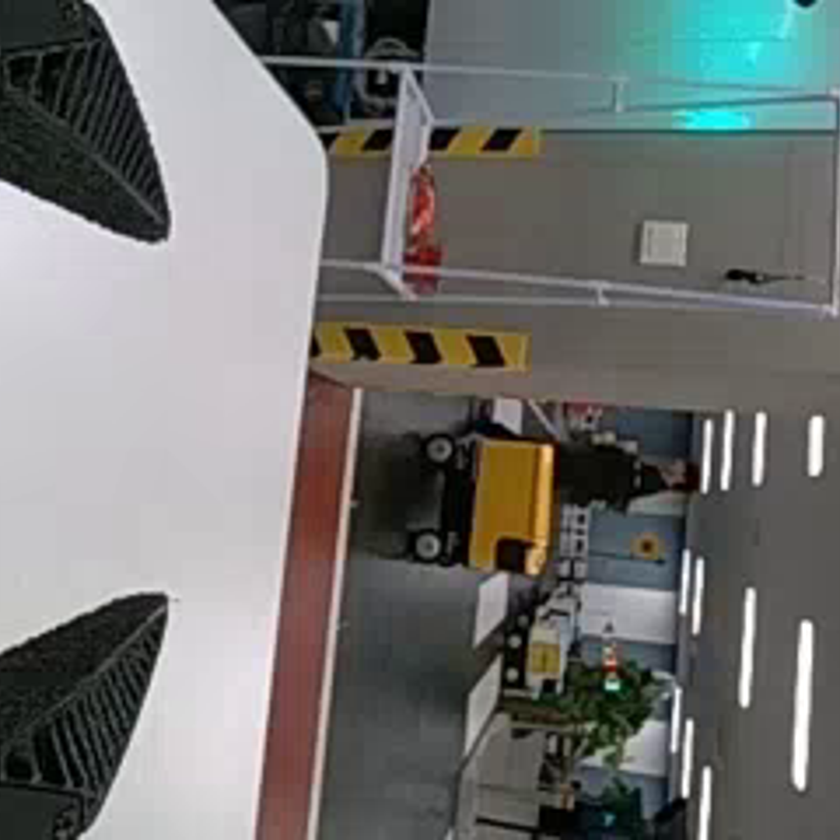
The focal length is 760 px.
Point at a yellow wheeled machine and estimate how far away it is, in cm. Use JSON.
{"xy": [495, 533], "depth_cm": 416.2}
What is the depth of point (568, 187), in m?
2.22
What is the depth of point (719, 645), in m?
10.09
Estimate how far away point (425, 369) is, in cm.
239.7
